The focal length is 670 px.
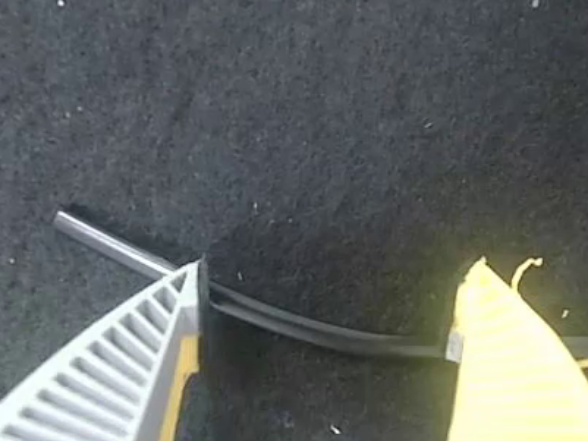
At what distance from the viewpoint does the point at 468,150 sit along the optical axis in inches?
5.27

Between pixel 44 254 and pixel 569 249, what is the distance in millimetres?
104

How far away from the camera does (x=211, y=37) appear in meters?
0.128

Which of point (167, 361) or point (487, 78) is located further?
point (487, 78)

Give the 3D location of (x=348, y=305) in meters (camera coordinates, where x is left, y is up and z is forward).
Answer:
(-0.011, -0.017, 0.134)

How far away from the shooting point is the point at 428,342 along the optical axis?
0.441 feet

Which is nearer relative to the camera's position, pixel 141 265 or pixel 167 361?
pixel 167 361

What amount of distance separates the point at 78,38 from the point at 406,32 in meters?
0.064

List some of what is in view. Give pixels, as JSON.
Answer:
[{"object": "thin black cord", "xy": [321, 336]}]

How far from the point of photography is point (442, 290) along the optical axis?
0.135 m

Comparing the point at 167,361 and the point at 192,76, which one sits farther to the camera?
the point at 192,76

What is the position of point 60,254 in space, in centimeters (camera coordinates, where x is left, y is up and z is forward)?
(4.5, -0.7, 12.9)

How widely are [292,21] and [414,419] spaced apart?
0.271 ft

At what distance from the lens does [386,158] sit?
13.3 cm

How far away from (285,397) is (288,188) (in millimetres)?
41

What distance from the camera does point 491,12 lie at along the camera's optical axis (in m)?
0.133

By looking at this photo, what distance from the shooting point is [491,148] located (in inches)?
5.28

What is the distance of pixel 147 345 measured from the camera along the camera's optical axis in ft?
0.342
